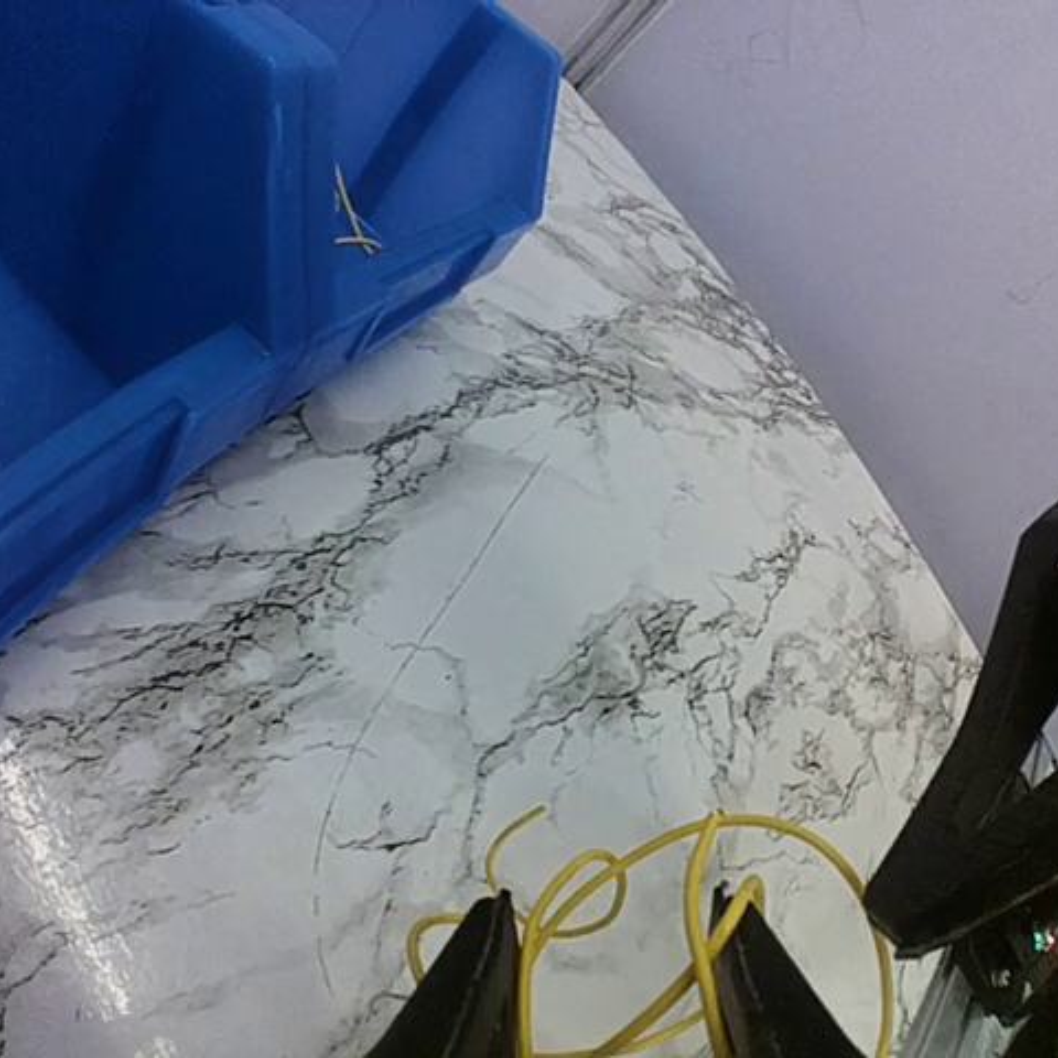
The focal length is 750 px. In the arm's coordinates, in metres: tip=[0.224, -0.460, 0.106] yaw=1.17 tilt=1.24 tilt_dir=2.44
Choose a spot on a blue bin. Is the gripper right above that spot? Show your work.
Blue bin: at (115, 219)
Spot straight below the gripper: (355, 969)
Offset right in the picture ≈ -0.123 m
Offset up in the picture ≈ 0.137 m
Picture right, in the arm's axes = (cos(yaw), sin(yaw)) = (cos(1.17), sin(1.17)) = (0.390, 0.921)
Picture up, in the arm's axes = (-sin(yaw), cos(yaw)) = (-0.921, 0.390)
Move = offset right · picture right + offset up · picture up = -0.123 · (0.390, 0.921) + 0.137 · (-0.921, 0.390) = (-0.174, -0.060) m
Goal = tip + move = (0.224, -0.460) + (-0.174, -0.060) = (0.050, -0.520) m
Length of the move = √((-0.174)² + (-0.060)²) = 0.184 m
Lined up (within 0.02 m)? 0.184 ≥ 0.02, so no
